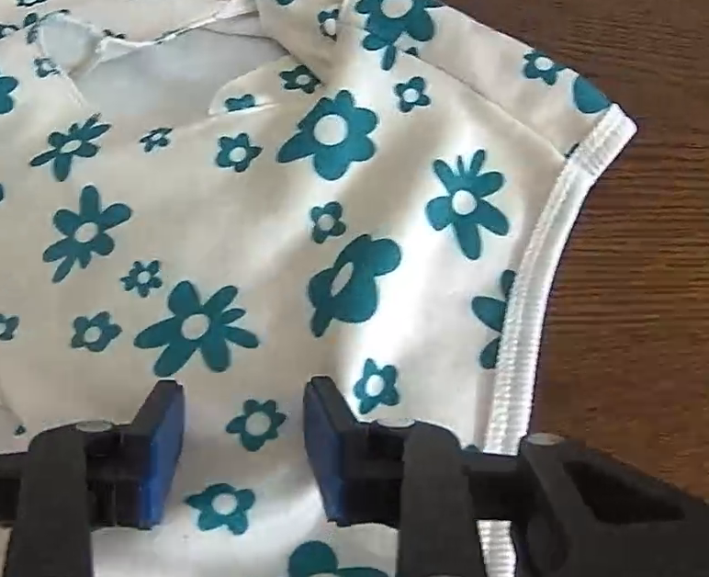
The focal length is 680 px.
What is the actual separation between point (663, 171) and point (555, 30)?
8.0 cm

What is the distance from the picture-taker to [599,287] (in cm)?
18.8

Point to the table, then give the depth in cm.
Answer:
(708, 253), 19.3 cm

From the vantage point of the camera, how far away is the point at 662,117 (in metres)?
0.225

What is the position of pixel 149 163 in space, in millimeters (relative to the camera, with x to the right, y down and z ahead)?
(-59, -36, 190)

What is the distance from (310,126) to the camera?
201 millimetres

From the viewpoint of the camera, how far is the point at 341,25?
222 mm

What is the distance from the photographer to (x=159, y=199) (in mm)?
183

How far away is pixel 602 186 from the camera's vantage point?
0.680ft

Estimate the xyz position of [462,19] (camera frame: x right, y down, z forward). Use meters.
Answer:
(0.039, -0.091, 0.223)

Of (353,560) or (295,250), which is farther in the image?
(295,250)

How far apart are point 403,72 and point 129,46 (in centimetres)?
10.7

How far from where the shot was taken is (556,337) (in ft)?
0.585

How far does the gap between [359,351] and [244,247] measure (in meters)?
0.043

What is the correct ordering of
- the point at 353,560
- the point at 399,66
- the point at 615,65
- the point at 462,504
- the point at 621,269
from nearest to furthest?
the point at 462,504, the point at 353,560, the point at 621,269, the point at 399,66, the point at 615,65

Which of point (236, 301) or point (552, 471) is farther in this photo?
point (236, 301)

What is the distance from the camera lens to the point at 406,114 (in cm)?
20.7

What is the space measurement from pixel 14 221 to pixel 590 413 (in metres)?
0.168
